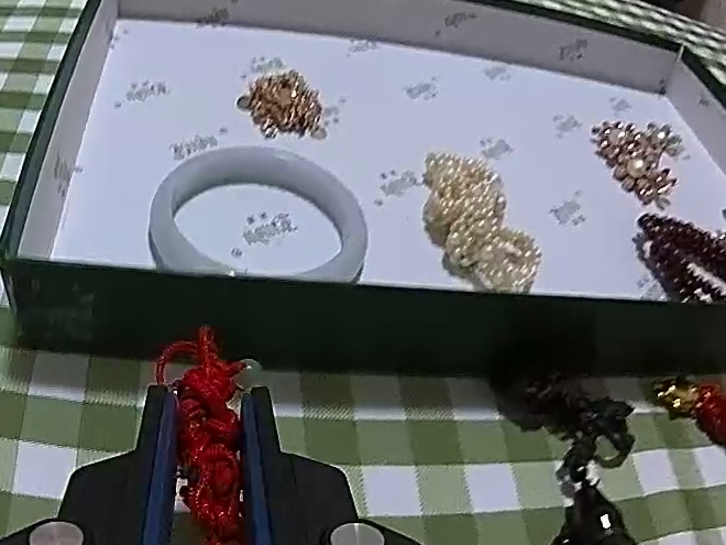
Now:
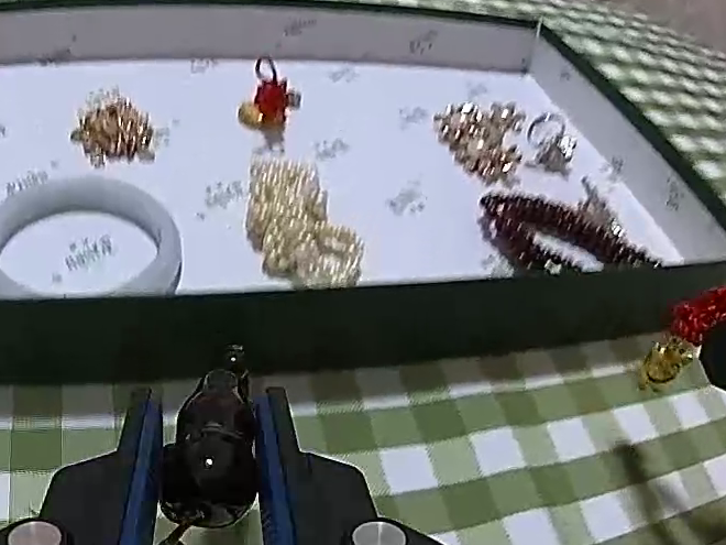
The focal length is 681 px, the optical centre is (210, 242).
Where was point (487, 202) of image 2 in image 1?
[645, 222]
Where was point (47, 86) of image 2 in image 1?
[206, 47]
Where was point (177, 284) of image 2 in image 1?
[362, 273]
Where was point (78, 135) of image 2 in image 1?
[246, 103]
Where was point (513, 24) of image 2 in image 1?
[656, 44]
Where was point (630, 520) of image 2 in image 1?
out of view
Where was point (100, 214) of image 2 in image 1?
[276, 189]
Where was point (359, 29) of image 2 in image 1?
[514, 28]
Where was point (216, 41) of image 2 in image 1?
[376, 22]
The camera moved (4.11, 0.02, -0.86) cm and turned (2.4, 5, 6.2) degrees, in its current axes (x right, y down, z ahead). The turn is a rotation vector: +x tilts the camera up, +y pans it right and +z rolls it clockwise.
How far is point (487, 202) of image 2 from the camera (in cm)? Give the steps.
In image 1: (645, 222)
Lens distortion: too large to triangulate
Depth by eye ~ 25.3 cm
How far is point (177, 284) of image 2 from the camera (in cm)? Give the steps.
In image 1: (362, 273)
Lens distortion: small
Without the rotation = (362, 273) rotated by (-2.4, -5, -6.2) degrees = (305, 288)
Shift in x = 305 - 177 = 128 px
Pixels from centre = 305 - 210 = 95 px
Depth = (focal length * move right - pixels from centre * move ahead) / shift = (681 * 4.11 - 95 * (-0.86)) / 128 = (2798.91 - (-81.7)) / 128 = 2880.61 / 128 = 22.5 cm
